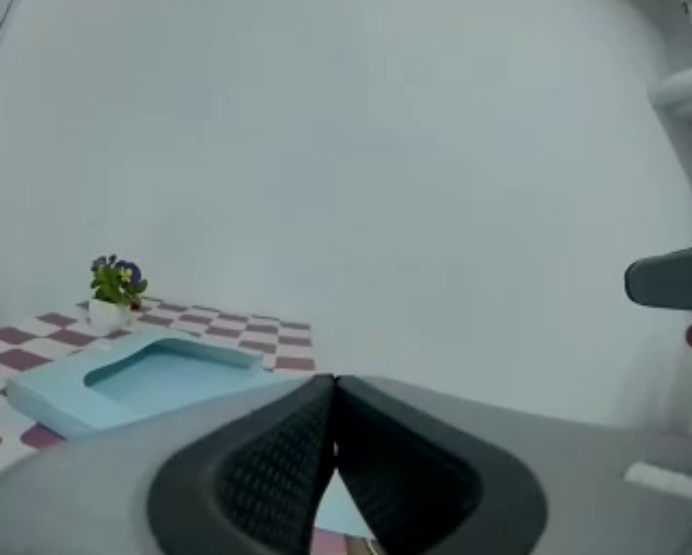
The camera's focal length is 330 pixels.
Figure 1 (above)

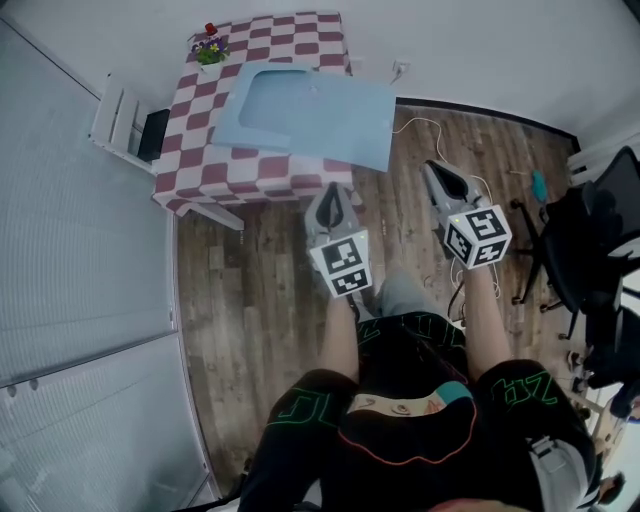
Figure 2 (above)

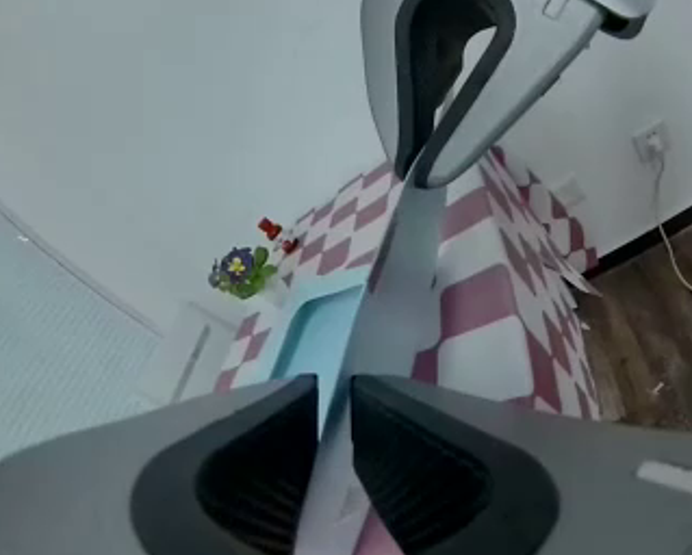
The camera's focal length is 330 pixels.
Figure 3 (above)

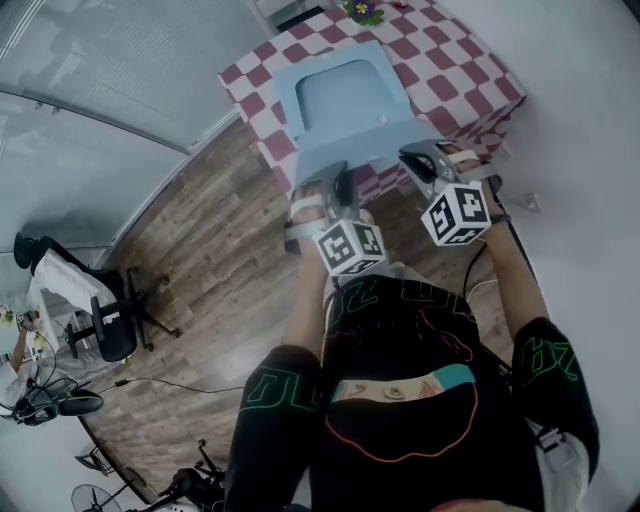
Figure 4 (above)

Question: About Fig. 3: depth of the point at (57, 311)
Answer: The z-distance from the camera to the point at (57, 311) is 77.1 cm.

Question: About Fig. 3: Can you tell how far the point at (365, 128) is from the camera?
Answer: The z-distance from the camera to the point at (365, 128) is 67.4 cm.

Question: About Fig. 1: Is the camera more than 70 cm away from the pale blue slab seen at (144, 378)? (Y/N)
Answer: N.

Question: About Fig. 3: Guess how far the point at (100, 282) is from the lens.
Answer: Relative to the camera, the point at (100, 282) sits at a depth of 88.4 cm.

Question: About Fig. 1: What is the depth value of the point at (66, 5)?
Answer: The point at (66, 5) is at a depth of 66.5 cm.

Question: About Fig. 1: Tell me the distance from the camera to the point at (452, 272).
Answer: The point at (452, 272) is at a depth of 107.3 cm.

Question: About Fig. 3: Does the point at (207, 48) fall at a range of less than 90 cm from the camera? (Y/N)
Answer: Y.

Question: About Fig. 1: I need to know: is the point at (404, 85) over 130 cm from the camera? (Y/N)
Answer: N.

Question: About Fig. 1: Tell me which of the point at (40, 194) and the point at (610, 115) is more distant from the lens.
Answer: Of the point at (40, 194) and the point at (610, 115), the one sitting further away is the point at (610, 115).

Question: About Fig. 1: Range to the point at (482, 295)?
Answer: Relative to the camera, the point at (482, 295) sits at a depth of 110.6 cm.

